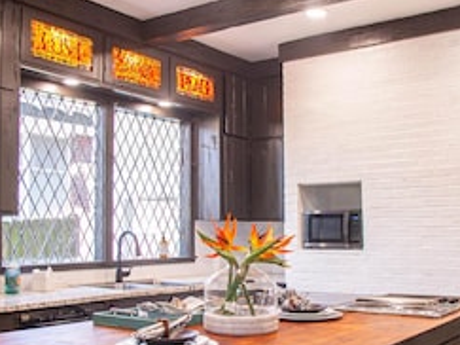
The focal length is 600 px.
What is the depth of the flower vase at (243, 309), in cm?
229.1
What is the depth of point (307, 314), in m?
2.585
